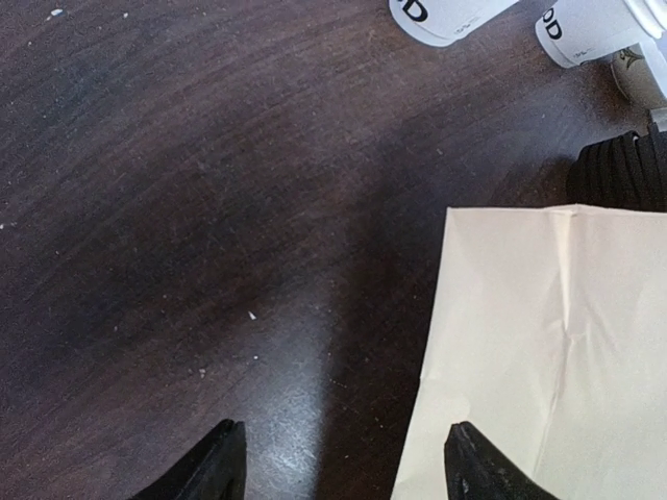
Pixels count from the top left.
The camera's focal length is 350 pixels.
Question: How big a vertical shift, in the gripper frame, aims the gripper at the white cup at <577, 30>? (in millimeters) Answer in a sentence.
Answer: In the gripper's frame, the white cup at <577, 30>'s up/down displacement from the approach line is 187 millimeters up.

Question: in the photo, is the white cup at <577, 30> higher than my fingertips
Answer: Yes.

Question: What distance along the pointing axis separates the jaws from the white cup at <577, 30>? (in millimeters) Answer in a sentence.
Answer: In the pointing direction, the distance still to close between the jaws and the white cup at <577, 30> is 230 millimeters.

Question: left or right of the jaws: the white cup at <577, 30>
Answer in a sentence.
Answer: The side of the gripper that the white cup at <577, 30> is on is the right.

